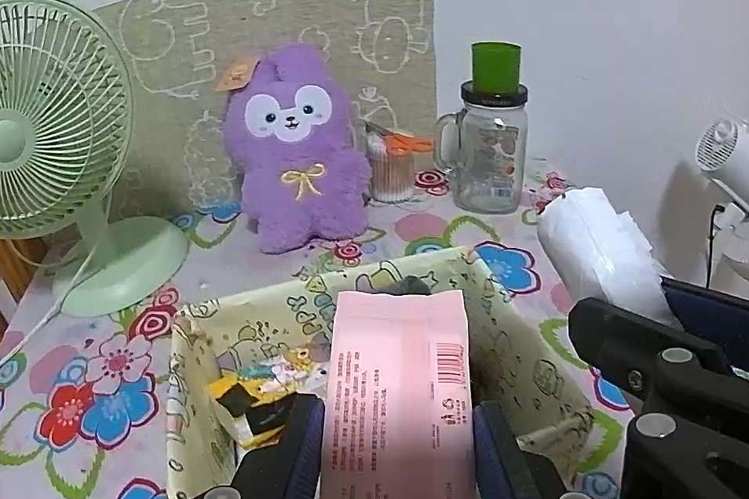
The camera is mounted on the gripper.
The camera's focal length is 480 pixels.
Which way, left or right in the camera's view, would the green desk fan at <20, 99> move if kicked on the side turned away from the purple plush animal at <286, 131>?
Answer: Right.
If x runs from the photo's left edge rightward, is the purple plush animal at <286, 131>'s x minus the green desk fan at <20, 99>'s x negative?
Answer: No.
Were the green cap at <495, 60> exchanged with an item placed at the very middle of the picture, in which direction, left or right, would the green cap at <495, 60> be carried?
Answer: Left.
If a portrait-mode effect kept the foreground crisp and blurred the background, which of the green desk fan at <20, 99> or the purple plush animal at <286, 131> would end up blurrier?
Answer: The purple plush animal.
